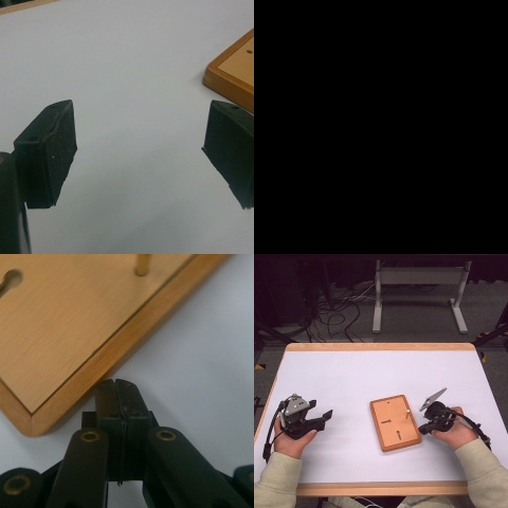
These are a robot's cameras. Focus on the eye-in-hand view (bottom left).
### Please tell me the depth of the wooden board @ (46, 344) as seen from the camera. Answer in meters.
Estimated at 0.14 m.

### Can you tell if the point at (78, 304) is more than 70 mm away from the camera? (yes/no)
Yes.

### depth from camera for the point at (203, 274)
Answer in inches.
It's roughly 6 in from the lens.

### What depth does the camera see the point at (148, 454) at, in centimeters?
7 cm, roughly.

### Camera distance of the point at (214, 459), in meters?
Maybe 0.14 m.

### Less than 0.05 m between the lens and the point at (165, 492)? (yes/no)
No.

